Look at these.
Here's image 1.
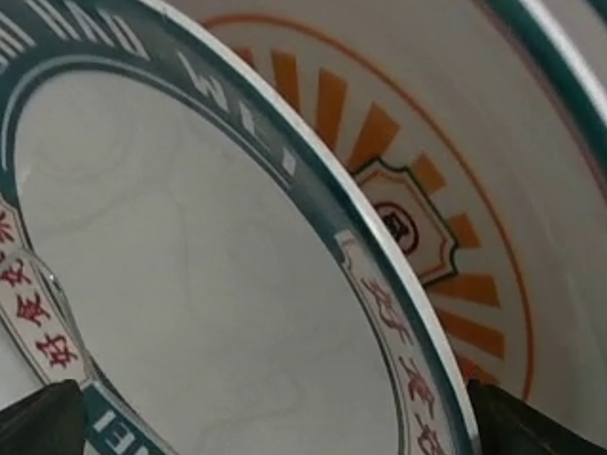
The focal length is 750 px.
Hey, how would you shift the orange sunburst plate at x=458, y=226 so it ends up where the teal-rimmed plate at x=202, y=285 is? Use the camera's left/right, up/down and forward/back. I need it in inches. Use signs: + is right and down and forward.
(-2.1, 0.4, 1.3)

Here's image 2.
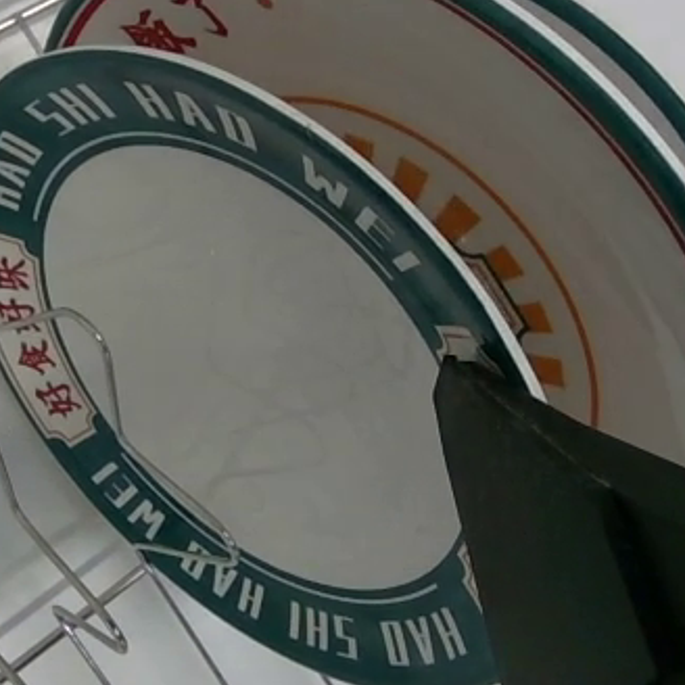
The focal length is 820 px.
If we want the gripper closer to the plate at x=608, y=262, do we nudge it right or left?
right

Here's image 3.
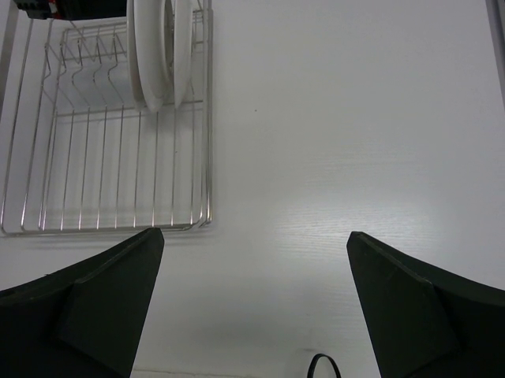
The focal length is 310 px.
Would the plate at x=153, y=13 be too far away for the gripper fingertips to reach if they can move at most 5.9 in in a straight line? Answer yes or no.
yes

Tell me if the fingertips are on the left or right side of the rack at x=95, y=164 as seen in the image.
right

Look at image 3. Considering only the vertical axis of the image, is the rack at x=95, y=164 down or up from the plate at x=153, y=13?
down

